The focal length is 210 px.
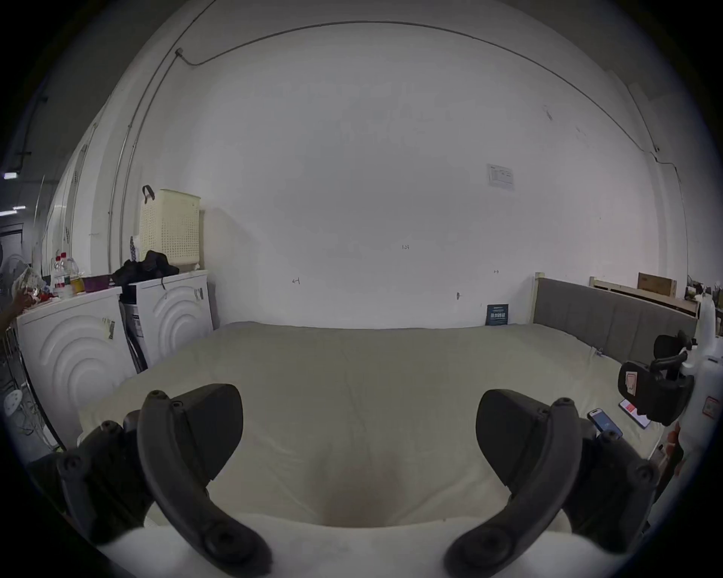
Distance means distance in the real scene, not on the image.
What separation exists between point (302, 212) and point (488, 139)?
1.349 metres

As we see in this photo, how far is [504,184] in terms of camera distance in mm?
1104

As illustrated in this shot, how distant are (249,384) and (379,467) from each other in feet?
1.599

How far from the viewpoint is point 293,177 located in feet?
3.745

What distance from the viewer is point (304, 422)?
0.460 m

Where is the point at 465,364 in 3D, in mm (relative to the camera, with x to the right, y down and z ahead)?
(406, 295, 746)

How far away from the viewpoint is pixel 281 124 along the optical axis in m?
1.074

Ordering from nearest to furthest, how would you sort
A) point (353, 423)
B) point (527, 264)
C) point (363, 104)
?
point (353, 423), point (363, 104), point (527, 264)

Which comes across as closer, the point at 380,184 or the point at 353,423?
the point at 353,423

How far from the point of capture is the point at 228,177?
1142mm

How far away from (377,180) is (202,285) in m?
1.246

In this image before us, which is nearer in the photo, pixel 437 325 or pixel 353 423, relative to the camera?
pixel 353 423

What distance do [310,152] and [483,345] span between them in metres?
1.450

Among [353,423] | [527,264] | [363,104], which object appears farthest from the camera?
[527,264]

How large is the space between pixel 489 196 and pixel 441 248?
0.504 meters

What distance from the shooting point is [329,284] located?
124.4 centimetres

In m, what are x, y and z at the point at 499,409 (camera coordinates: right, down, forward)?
(0.056, 0.049, 0.067)

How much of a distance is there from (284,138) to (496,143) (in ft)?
4.685

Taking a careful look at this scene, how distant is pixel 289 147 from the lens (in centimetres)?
110.5

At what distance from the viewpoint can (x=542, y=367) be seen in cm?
61.0

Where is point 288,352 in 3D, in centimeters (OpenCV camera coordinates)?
(-31.8, 27.0, 86.4)

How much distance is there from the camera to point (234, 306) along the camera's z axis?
129.0 centimetres
